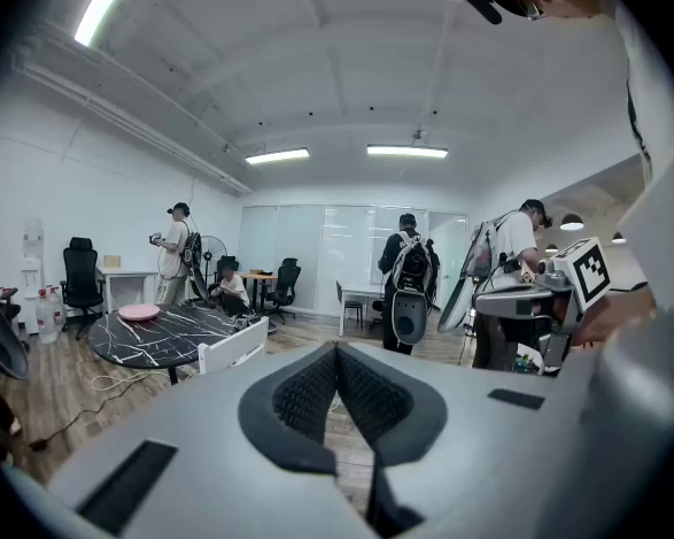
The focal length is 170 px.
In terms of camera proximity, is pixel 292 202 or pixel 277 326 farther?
pixel 292 202

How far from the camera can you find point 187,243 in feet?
5.439

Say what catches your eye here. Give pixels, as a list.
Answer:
- table [164,332]
- pink plate [140,312]

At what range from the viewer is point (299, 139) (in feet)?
9.539

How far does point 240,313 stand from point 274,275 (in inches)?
41.22

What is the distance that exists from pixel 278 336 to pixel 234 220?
3107 millimetres

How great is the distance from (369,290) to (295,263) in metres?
1.321

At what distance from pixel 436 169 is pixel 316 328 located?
396.2 cm

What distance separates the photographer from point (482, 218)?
278.8 cm

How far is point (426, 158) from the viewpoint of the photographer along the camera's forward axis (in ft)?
10.090

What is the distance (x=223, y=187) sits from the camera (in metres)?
3.326

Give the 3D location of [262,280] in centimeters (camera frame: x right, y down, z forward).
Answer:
(-147.1, 23.7, 326.5)

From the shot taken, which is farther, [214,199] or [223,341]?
[214,199]

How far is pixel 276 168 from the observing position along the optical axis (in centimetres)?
365.6

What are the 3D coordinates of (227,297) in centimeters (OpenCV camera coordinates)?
(-178.6, 47.1, 256.4)

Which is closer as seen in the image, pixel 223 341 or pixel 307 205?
pixel 223 341

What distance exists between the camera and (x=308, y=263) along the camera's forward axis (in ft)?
11.700

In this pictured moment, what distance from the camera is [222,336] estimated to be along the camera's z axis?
746mm
